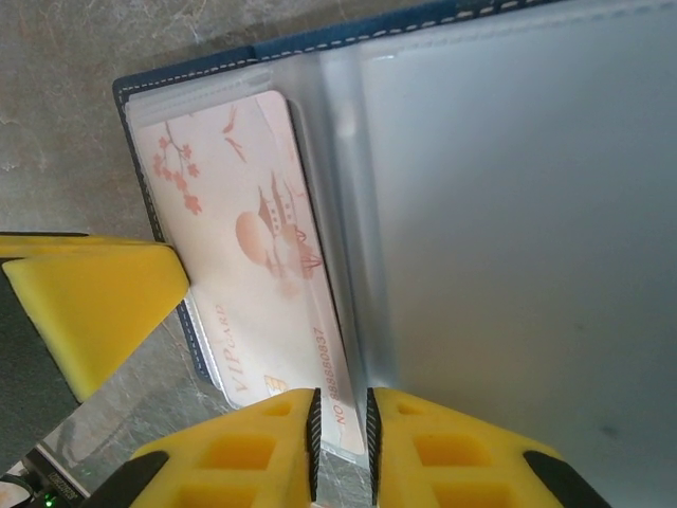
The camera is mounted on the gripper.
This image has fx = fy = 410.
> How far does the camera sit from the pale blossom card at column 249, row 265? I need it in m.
0.103 m.
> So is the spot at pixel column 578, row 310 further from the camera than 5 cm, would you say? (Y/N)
Y.
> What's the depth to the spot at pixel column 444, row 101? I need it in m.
0.071 m.
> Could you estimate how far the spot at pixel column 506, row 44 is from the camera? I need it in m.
0.064 m.
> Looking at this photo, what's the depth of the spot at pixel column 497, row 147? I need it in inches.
2.7 in.
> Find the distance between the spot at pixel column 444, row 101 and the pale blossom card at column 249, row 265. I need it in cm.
6.0 cm.
